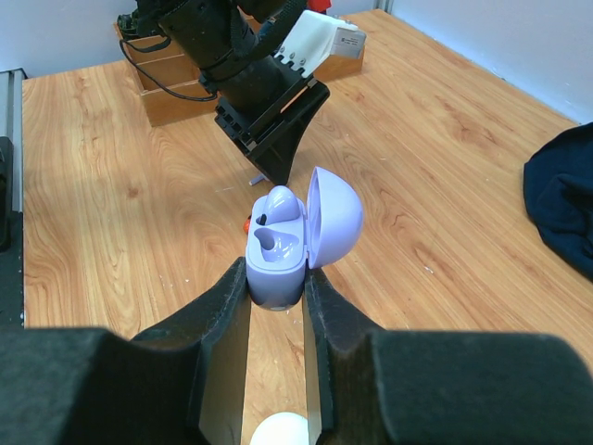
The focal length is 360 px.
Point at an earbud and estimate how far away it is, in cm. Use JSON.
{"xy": [281, 208], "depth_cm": 13.3}
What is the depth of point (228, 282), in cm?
11.5
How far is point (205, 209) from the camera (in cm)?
39.7
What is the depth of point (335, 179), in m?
0.125
